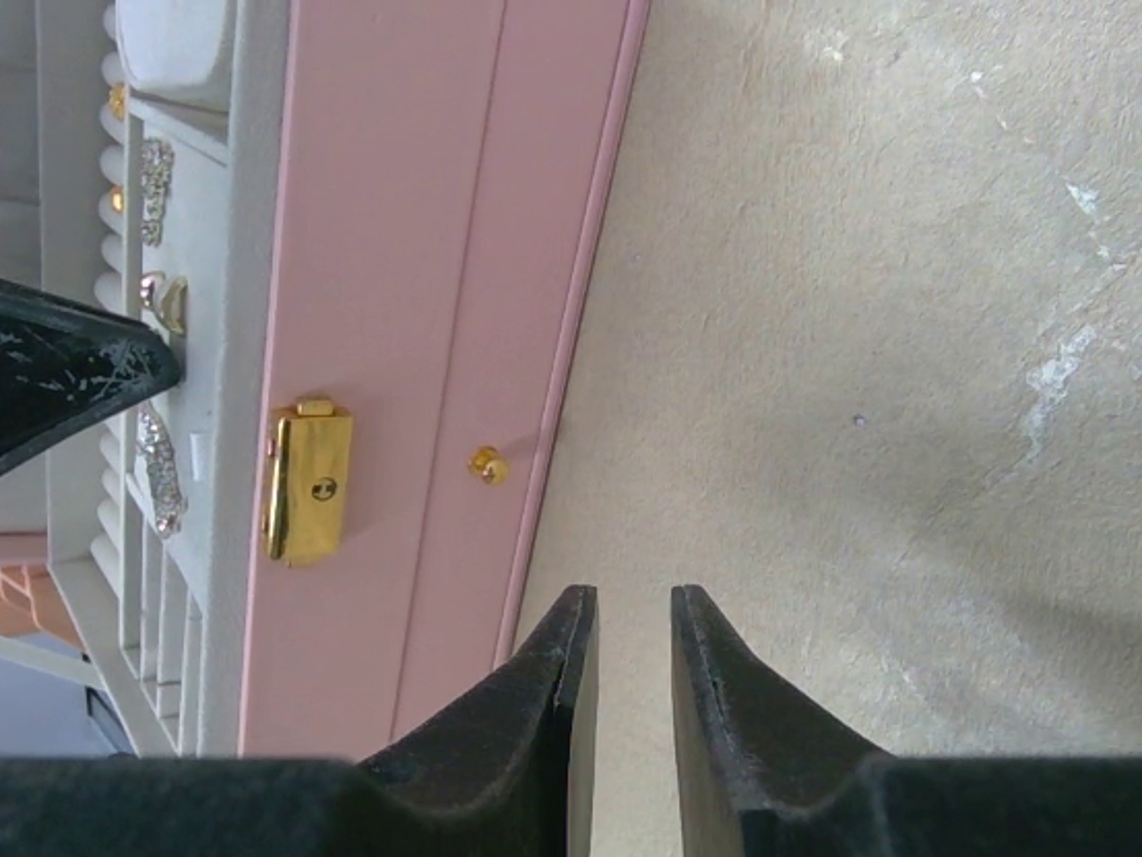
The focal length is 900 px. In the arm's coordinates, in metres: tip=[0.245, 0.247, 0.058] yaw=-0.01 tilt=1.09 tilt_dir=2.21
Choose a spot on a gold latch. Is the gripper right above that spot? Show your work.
Gold latch: pixel (312, 428)
Where the gripper would land: (813, 569)
Error right in the picture ≈ -0.071 m
Error up in the picture ≈ 0.027 m
Picture right, in the arm's axes = (cos(yaw), sin(yaw)) = (cos(-0.01), sin(-0.01)) = (1.000, -0.010)
Picture up, in the arm's axes = (-sin(yaw), cos(yaw)) = (0.010, 1.000)
Move = error right × picture right + error up × picture up = -0.071 × (1.000, -0.010) + 0.027 × (0.010, 1.000) = (-0.071, 0.028) m
New position = tip + move = (0.245, 0.247) + (-0.071, 0.028) = (0.174, 0.275) m
Length of the move = √((-0.071)² + 0.028²) = 0.076 m
Lined up (within 0.02 m)? 0.076 ≥ 0.02, so no
